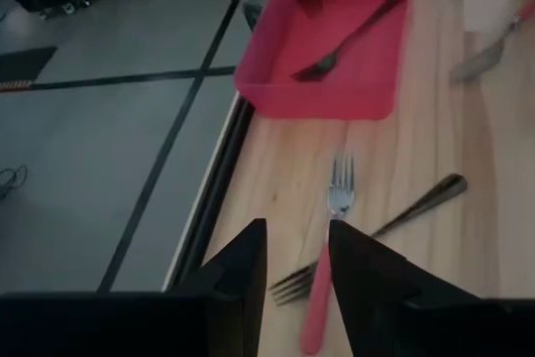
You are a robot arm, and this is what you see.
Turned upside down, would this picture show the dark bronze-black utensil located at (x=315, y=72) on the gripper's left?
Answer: yes
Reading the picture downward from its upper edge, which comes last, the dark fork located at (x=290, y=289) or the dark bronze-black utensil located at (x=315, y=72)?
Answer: the dark fork
